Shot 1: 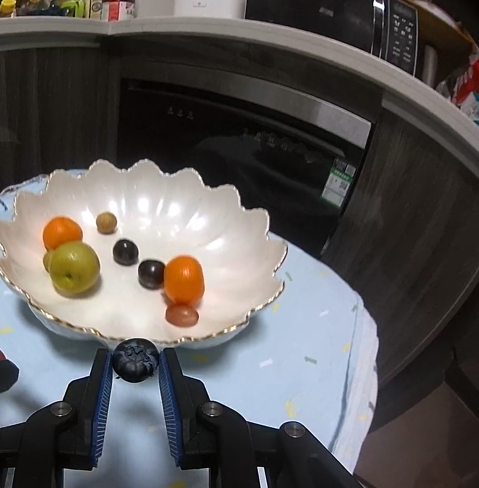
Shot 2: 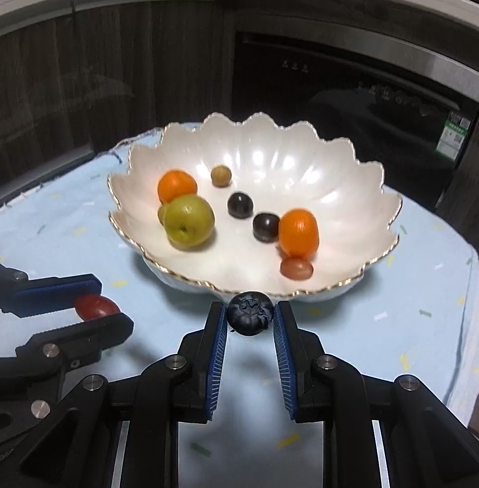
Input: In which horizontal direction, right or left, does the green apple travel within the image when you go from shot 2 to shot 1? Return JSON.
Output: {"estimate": "left"}
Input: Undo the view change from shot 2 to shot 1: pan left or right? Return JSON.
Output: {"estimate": "left"}
